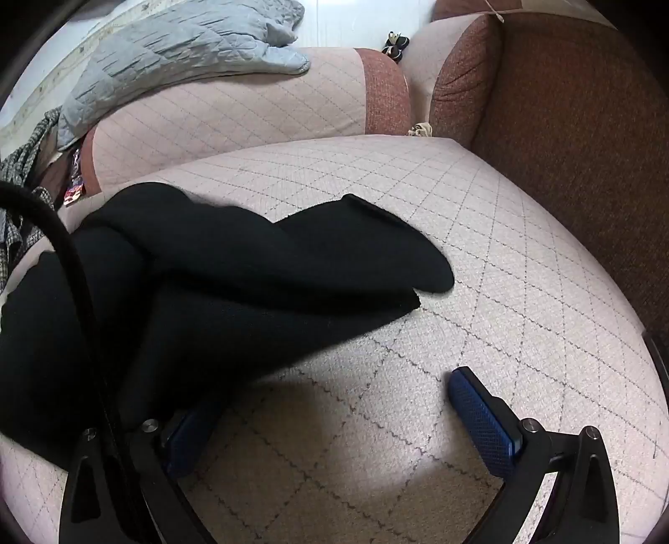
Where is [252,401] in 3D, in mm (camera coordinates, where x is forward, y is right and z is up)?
(102, -36, -47)

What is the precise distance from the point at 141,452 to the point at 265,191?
239 mm

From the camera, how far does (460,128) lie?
41.2 cm

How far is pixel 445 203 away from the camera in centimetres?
22.0

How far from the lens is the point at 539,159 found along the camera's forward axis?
0.893ft

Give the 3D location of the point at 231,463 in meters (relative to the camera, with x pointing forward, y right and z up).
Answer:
(0.082, -0.042, -0.068)

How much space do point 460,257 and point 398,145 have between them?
28.5cm

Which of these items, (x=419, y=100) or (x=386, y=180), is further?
(x=419, y=100)

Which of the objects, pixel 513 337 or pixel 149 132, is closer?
pixel 513 337

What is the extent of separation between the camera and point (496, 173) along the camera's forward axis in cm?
30.7

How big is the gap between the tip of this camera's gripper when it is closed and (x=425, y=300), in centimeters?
6.0

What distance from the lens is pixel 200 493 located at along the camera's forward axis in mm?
70

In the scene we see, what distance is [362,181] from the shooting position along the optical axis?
248mm

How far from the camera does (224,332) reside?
0.093 m

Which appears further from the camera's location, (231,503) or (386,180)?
(386,180)

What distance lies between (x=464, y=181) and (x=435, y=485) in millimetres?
307

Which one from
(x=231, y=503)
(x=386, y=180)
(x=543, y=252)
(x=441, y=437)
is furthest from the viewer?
(x=386, y=180)

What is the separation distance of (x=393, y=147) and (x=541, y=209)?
237 mm

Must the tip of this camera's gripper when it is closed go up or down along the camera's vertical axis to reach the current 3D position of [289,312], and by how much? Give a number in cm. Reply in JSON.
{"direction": "up", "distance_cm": 2.8}

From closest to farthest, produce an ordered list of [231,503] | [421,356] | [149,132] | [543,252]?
1. [231,503]
2. [421,356]
3. [543,252]
4. [149,132]

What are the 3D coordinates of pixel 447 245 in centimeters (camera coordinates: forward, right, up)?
(17.5, 8.2, 3.5)

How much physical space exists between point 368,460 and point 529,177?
452 millimetres

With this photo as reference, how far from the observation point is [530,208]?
9.30 inches

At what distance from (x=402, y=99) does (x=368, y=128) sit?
0.100 meters

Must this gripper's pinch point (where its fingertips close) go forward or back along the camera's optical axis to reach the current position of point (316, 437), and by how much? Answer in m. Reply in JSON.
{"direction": "back", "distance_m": 0.037}

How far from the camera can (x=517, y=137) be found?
307mm

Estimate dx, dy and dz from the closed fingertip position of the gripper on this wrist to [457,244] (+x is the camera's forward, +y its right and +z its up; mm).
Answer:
(47, 90, 73)
